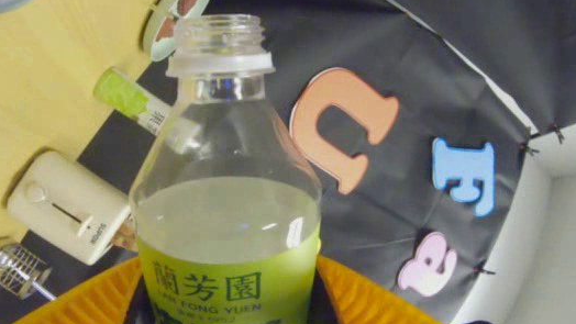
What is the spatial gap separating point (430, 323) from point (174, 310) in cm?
8.6

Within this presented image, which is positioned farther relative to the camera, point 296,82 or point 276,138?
point 296,82

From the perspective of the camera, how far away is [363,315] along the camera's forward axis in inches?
4.16

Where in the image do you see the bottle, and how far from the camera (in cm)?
(228,230), 9.9 cm

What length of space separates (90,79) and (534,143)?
162.6 centimetres

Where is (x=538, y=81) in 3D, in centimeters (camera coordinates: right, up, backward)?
(92.0, 27.8, -100.2)

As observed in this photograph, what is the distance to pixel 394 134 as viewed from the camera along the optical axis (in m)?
0.949

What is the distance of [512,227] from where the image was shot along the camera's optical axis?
4.164 ft

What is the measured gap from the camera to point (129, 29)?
0.522 m

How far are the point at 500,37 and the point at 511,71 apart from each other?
173mm

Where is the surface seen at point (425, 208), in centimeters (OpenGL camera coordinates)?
(41.7, -16.9, -100.5)

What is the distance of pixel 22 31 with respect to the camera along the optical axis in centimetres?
26.5

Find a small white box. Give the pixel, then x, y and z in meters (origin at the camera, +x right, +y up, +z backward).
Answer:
(70,207), at (-0.291, -0.081, -0.417)

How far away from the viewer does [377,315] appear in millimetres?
105

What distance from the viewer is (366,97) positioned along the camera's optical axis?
2.981ft

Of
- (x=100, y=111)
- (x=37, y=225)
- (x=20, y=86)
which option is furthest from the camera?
(x=100, y=111)

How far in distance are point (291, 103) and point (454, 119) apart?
1.867 ft

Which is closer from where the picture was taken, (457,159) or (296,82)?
(296,82)

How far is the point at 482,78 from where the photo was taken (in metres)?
1.086
